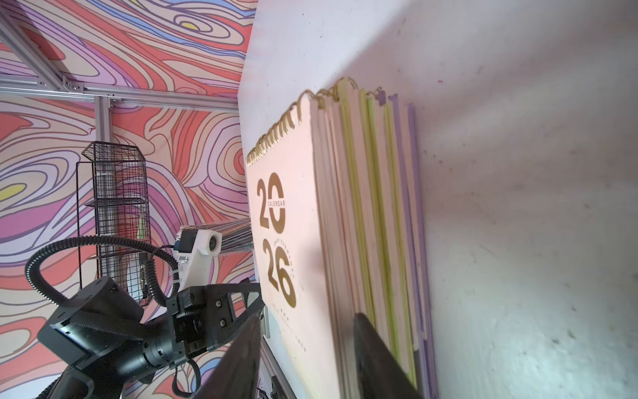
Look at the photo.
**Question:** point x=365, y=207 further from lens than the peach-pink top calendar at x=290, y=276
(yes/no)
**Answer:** No.

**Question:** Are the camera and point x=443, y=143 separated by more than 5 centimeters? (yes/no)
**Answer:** Yes.

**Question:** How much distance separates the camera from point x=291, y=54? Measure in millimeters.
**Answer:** Looks like 305 millimeters.

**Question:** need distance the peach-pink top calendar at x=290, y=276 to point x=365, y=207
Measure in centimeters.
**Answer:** Just about 6.6 centimeters.

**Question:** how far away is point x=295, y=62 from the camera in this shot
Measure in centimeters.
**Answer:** The camera is 29.8 centimeters from point x=295, y=62.

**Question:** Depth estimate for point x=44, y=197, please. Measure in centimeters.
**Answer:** It's about 57.7 centimeters away.

